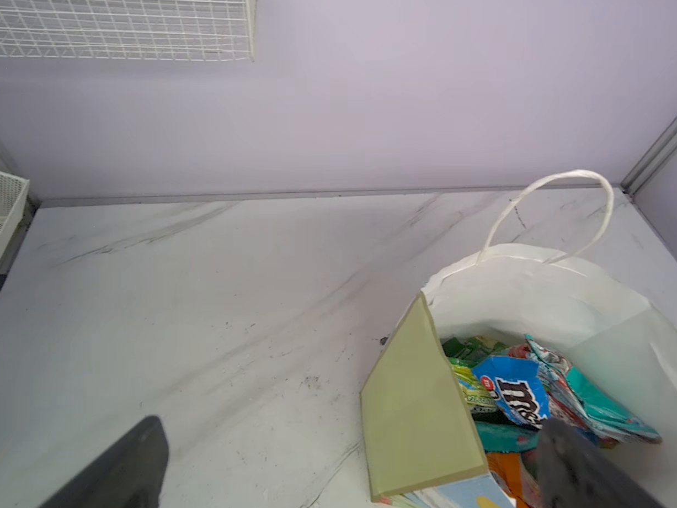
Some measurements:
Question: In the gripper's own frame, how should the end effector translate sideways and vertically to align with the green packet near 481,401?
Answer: right by 4.5 inches, then down by 7.4 inches

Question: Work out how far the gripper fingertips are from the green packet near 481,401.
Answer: 10.9 inches

